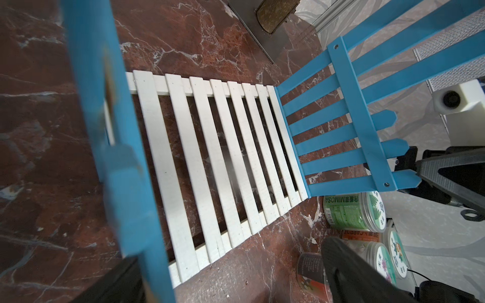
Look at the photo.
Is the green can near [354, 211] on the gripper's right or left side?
right
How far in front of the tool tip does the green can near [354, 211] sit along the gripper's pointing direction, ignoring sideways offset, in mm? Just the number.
174
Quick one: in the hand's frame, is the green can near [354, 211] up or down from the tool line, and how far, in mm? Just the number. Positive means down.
152
